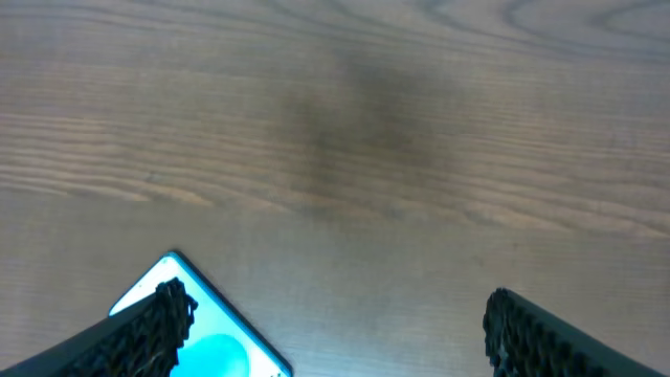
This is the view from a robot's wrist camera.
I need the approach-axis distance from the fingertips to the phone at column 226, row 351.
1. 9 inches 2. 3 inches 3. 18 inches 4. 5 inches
4.
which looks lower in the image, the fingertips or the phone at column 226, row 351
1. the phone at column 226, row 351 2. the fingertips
1.
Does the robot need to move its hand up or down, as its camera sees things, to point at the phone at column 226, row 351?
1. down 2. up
1.
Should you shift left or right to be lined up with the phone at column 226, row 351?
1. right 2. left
2.
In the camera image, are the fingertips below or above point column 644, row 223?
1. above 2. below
2.
